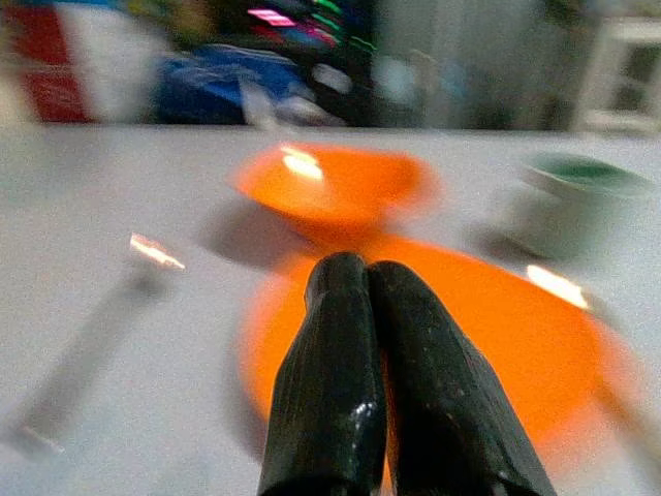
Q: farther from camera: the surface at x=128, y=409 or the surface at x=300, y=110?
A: The surface at x=300, y=110.
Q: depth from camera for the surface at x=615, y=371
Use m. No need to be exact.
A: 0.25 m.
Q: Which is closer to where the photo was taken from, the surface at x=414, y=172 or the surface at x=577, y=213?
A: The surface at x=577, y=213.
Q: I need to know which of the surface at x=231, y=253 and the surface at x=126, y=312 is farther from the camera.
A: The surface at x=231, y=253.
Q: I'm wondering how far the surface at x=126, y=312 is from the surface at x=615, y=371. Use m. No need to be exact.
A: 0.32 m.
